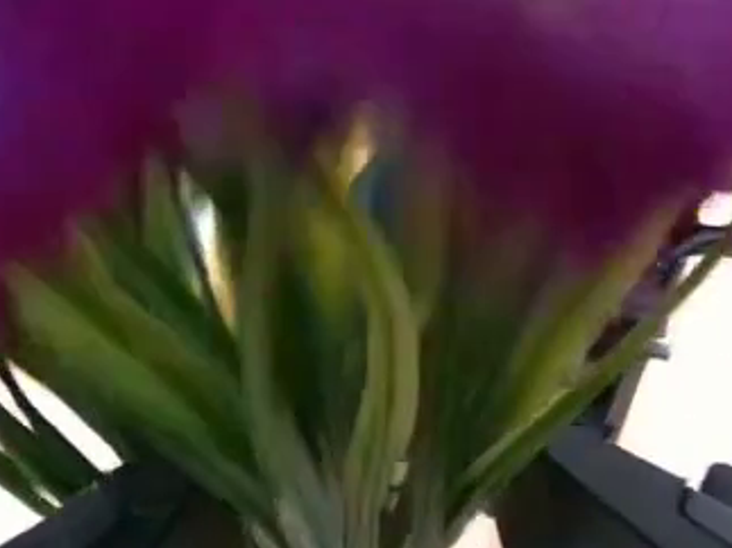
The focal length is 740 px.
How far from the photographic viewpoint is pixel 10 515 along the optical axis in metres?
0.327

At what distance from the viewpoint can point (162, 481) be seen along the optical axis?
73 mm

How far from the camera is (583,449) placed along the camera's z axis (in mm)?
87

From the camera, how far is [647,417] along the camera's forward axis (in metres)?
0.334

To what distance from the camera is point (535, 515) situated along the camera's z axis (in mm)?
89

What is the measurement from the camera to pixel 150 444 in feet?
0.259

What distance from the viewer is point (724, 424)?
32.7 centimetres

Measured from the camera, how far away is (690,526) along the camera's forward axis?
69 mm

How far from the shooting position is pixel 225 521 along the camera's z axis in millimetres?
84
